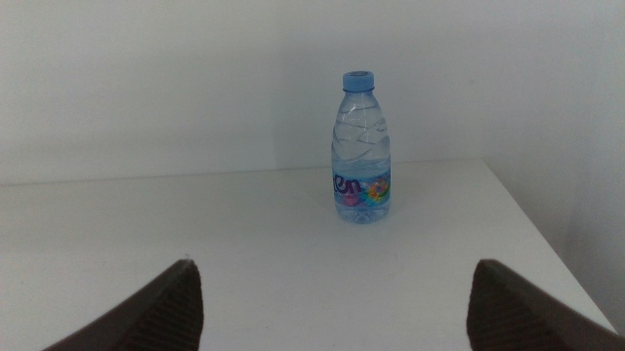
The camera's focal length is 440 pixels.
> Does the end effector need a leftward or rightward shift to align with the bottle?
right
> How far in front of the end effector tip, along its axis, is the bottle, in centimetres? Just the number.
34.6
